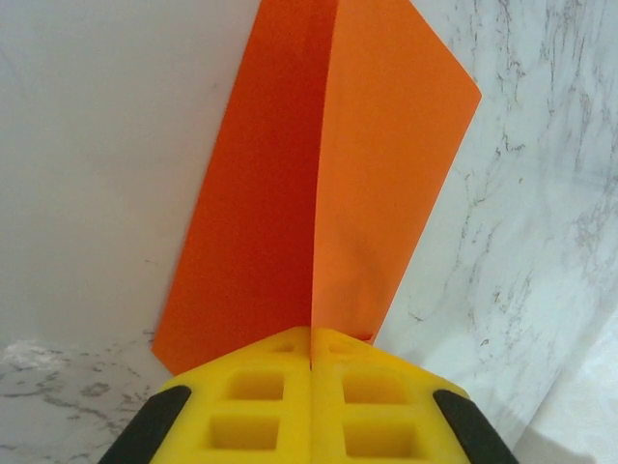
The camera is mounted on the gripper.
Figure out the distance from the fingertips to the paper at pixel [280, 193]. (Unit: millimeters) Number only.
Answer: 40
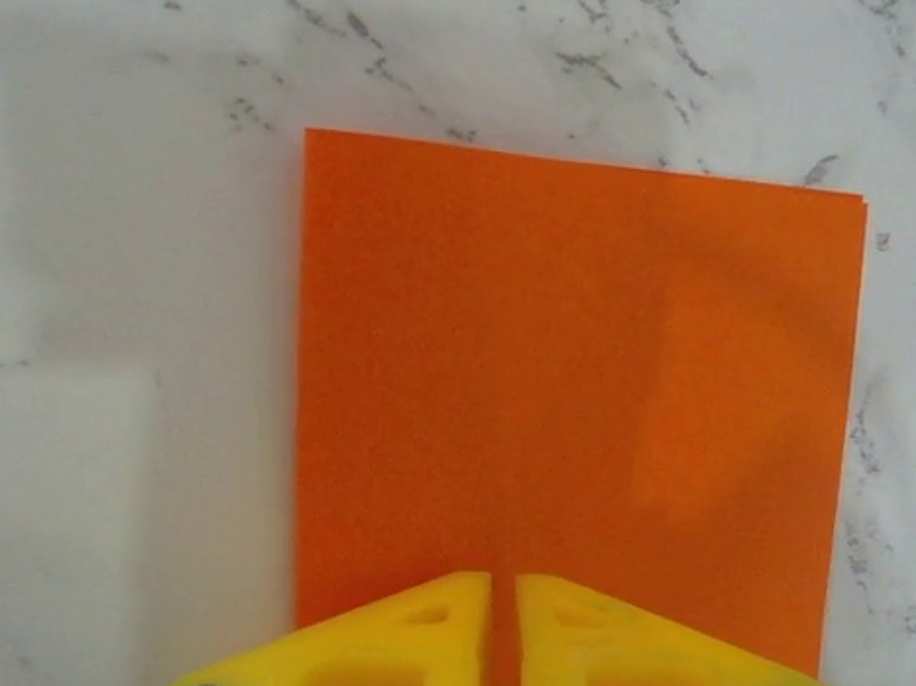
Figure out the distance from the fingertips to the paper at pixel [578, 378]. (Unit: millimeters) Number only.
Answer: 31
